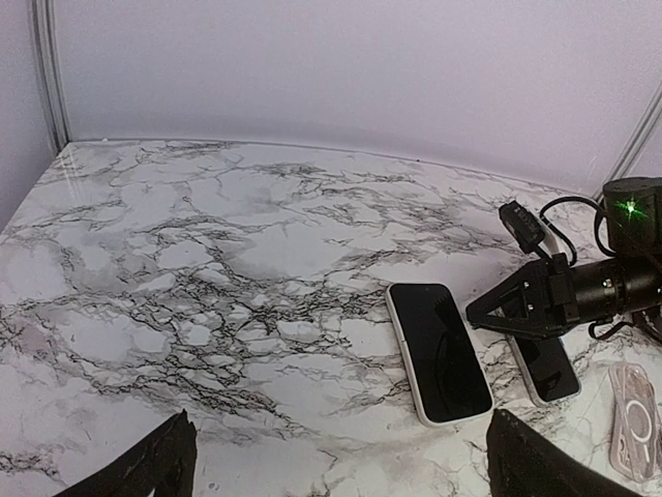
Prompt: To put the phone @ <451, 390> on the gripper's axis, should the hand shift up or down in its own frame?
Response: Down.

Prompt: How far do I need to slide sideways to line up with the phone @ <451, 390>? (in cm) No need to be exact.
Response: 10 cm to the right.

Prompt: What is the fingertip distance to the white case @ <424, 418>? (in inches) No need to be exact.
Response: 8 in.

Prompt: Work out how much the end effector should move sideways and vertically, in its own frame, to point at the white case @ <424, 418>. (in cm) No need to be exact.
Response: 7 cm to the right and 14 cm down.

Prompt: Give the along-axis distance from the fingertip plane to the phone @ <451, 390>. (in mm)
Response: 142 mm.

